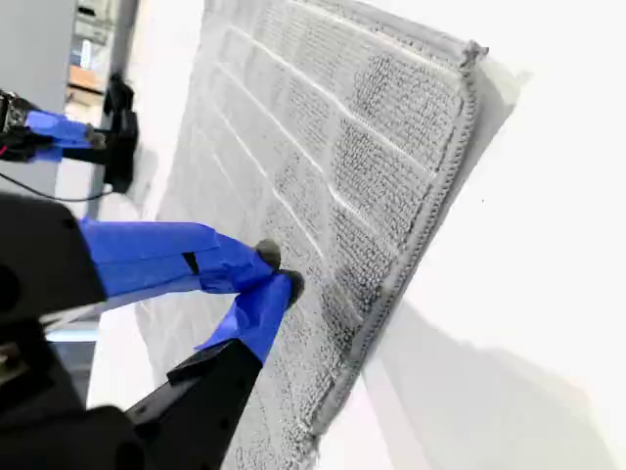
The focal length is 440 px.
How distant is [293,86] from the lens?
20.0 centimetres

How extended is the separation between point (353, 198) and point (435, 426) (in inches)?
2.86

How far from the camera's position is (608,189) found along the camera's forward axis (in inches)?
3.33

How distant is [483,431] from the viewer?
103mm

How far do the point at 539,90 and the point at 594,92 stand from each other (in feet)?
0.04

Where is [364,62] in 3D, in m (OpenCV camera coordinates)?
(0.017, -0.060, 0.154)

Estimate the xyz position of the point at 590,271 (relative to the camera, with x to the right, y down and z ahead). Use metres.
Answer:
(0.053, 0.007, 0.086)

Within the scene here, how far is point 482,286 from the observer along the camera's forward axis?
0.11m

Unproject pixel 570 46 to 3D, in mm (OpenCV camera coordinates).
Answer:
(53, -39, 92)

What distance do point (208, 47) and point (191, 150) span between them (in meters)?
0.08

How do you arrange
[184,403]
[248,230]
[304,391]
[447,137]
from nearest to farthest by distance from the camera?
[184,403] → [447,137] → [304,391] → [248,230]

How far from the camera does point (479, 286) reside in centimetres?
10.6

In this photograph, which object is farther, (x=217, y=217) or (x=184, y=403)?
(x=217, y=217)

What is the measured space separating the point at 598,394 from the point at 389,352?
0.06 meters

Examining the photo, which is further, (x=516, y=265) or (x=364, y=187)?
(x=364, y=187)

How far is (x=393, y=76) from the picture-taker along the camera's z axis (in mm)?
139

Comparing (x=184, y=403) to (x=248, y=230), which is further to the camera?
(x=248, y=230)

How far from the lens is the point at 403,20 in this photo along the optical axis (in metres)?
0.14

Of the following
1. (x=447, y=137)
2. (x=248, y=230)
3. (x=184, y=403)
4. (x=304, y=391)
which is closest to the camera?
(x=184, y=403)

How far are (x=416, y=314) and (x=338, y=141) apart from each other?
2.78 inches

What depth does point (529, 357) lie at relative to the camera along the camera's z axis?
0.10 meters

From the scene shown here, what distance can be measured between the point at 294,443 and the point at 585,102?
142 millimetres

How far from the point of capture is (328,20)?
18.1cm
